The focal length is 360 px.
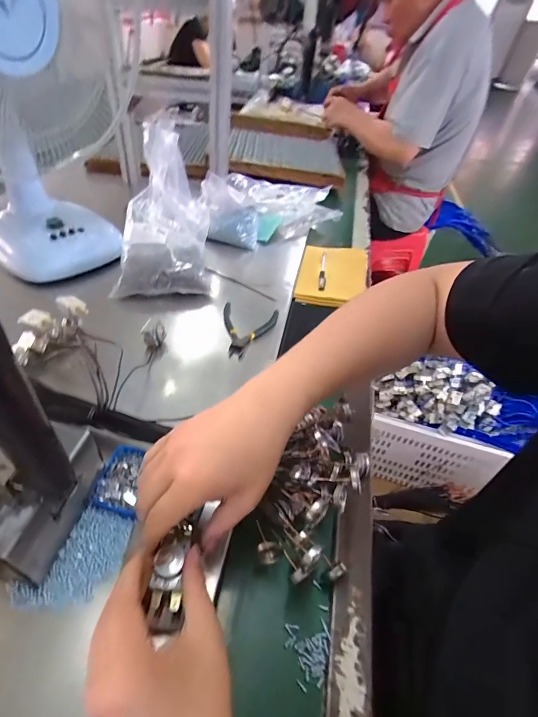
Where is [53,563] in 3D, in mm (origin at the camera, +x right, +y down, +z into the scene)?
(-197, 188, 288)

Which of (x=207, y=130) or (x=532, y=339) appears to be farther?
(x=207, y=130)

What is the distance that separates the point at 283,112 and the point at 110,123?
126.9cm

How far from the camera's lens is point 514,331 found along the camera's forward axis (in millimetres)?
352

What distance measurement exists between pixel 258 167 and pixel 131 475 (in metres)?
1.033

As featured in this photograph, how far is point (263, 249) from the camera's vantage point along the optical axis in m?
0.850

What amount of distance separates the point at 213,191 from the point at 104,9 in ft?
1.438

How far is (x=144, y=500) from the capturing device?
0.814ft

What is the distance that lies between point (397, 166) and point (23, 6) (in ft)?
4.336

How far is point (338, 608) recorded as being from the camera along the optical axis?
0.320 m

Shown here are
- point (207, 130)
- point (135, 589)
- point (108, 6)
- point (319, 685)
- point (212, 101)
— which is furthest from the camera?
point (207, 130)

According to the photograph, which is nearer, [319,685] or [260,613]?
[319,685]

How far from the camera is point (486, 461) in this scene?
112.7 cm

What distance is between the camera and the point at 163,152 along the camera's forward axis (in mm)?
727

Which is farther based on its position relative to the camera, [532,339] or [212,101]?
[212,101]

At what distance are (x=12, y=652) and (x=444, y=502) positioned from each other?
1.101 meters

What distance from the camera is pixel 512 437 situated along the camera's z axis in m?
1.136

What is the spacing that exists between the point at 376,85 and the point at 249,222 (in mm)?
1366

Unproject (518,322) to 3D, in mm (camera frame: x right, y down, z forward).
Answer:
(209, -28, 346)

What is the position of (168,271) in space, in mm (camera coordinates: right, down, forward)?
(-180, -147, 619)

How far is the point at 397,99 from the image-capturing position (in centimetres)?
130.2

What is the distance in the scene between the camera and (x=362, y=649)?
11.81 inches

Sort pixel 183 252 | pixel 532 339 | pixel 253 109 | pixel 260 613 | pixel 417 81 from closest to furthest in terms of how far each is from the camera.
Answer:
pixel 260 613 → pixel 532 339 → pixel 183 252 → pixel 417 81 → pixel 253 109
